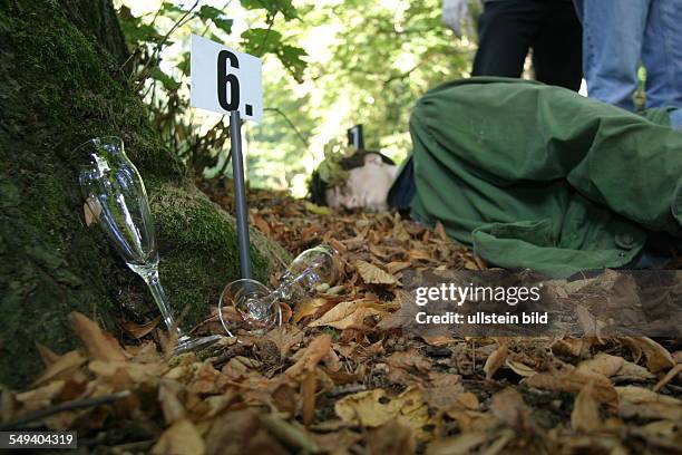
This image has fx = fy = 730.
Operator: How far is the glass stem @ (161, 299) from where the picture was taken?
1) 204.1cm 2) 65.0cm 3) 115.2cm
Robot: 2) 65.0cm
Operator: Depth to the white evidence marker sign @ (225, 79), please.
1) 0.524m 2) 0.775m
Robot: 2) 0.775m
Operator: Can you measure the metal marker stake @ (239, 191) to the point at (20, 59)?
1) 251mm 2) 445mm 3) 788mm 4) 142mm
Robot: 1) 251mm
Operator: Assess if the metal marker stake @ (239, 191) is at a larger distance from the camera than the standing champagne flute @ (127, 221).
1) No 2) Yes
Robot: 2) Yes
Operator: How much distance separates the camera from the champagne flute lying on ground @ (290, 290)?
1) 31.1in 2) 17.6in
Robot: 1) 31.1in
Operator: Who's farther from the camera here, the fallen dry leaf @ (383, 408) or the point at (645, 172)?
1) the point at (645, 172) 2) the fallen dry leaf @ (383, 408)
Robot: 1) the point at (645, 172)
